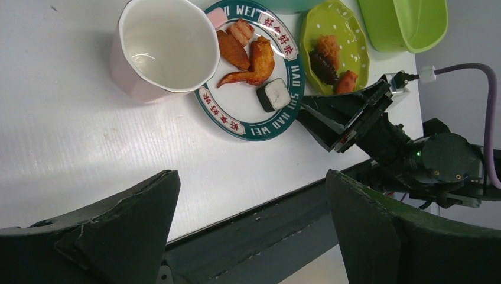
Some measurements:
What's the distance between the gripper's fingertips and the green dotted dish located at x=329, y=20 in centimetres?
Measured from the fingertips, the green dotted dish is 44.3 cm away.

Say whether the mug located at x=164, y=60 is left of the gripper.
yes

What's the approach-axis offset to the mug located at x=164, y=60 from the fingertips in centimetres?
Along the gripper's pointing direction, the mug located at x=164, y=60 lies ahead of the fingertips by 17.6 cm.

